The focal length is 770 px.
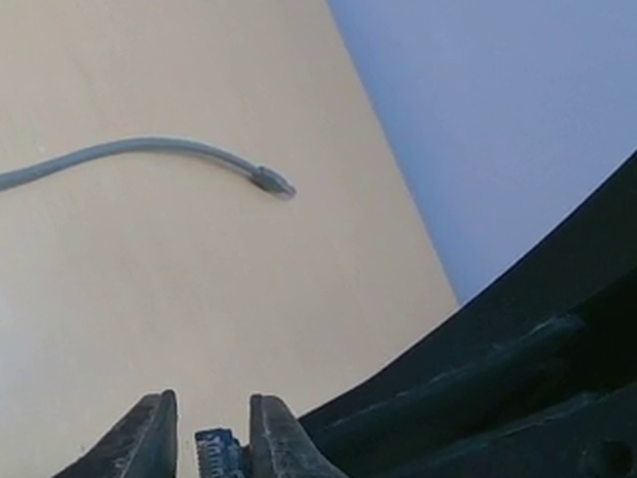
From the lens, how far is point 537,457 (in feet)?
0.478

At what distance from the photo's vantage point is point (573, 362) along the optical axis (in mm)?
168

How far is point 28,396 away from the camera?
1.123 ft

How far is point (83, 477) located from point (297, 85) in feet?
2.035

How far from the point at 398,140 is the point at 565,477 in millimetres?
698

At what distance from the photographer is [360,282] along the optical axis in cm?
65.1

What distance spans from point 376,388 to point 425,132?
670mm

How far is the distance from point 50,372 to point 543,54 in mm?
569

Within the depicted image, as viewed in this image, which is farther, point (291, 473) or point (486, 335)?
point (486, 335)

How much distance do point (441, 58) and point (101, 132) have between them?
0.435 m

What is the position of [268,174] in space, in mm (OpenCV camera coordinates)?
(-38, -47, 577)

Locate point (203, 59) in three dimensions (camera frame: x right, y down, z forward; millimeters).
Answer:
(-86, -132, 582)

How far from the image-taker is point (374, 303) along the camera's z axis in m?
0.656

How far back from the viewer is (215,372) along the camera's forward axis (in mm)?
457

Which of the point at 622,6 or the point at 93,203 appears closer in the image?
the point at 93,203

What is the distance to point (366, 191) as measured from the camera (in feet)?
2.383

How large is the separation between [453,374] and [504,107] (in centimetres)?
65.1

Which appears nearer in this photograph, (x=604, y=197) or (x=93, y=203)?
(x=604, y=197)

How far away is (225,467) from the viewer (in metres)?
0.145

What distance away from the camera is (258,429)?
0.121m

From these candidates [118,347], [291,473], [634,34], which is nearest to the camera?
[291,473]

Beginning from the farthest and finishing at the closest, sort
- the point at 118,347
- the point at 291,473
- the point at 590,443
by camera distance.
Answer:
the point at 118,347 > the point at 590,443 > the point at 291,473

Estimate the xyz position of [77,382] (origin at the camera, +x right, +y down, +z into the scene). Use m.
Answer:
(-0.120, 0.071, 0.369)
